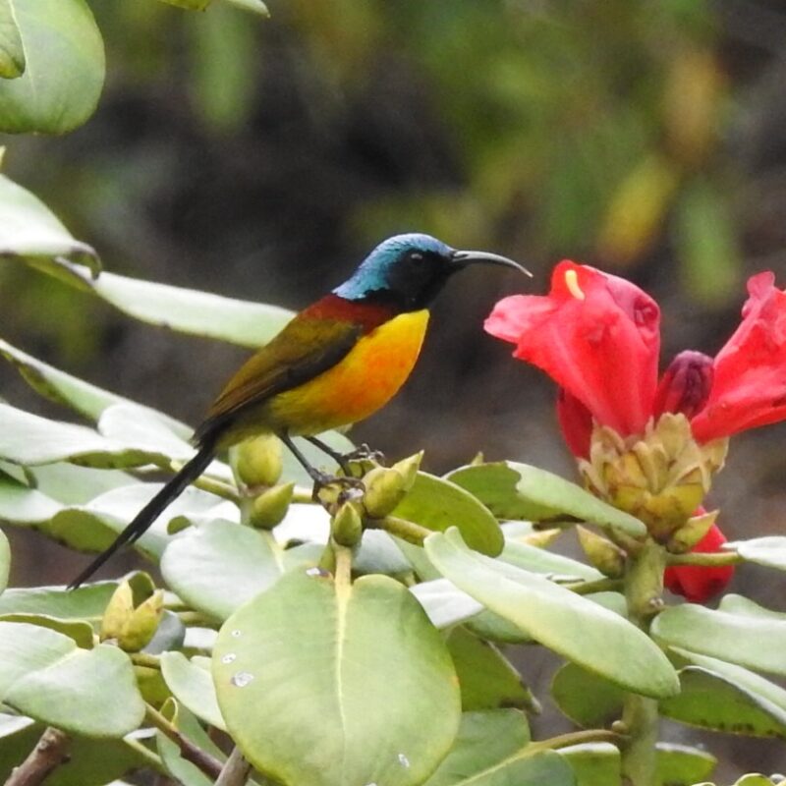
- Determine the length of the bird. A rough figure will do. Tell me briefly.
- Along its longest axis, the bird measures 15 cm.
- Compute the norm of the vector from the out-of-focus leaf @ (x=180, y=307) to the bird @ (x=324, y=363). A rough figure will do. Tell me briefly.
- The distance of the out-of-focus leaf @ (x=180, y=307) from the bird @ (x=324, y=363) is about 12 cm.
